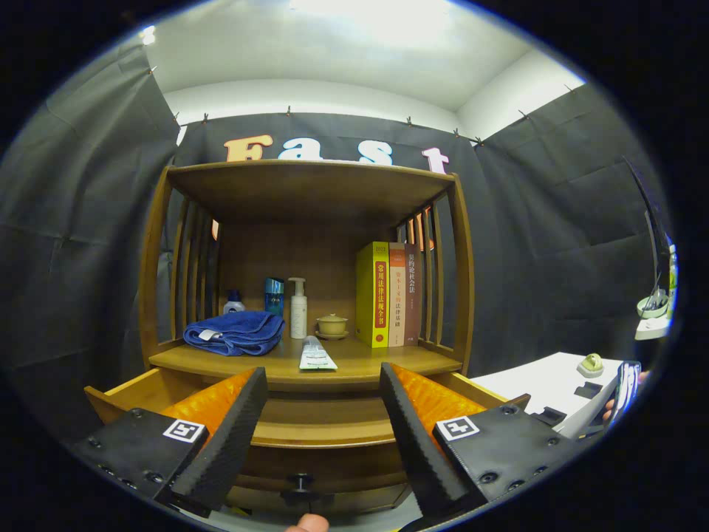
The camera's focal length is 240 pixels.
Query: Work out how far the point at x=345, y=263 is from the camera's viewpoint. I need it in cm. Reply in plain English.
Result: The depth of the point at x=345, y=263 is 69.4 centimetres.
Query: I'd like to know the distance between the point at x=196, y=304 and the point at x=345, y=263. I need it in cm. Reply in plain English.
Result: The distance separating the point at x=196, y=304 and the point at x=345, y=263 is roughly 42.2 centimetres.
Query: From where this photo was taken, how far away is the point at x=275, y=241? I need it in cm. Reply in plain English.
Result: The camera is separated from the point at x=275, y=241 by 66.3 centimetres.
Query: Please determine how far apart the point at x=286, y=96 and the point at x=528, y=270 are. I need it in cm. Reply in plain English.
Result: The point at x=286, y=96 and the point at x=528, y=270 are 230.0 centimetres apart.
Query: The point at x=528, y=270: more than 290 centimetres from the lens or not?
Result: no
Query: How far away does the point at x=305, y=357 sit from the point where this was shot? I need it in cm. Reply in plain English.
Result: The point at x=305, y=357 sits 36.2 centimetres from the camera.
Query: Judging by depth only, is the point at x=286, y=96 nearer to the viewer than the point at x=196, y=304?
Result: no
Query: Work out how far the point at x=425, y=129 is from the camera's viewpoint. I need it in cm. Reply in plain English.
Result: Seen from the camera, the point at x=425, y=129 lies at a depth of 136.8 centimetres.
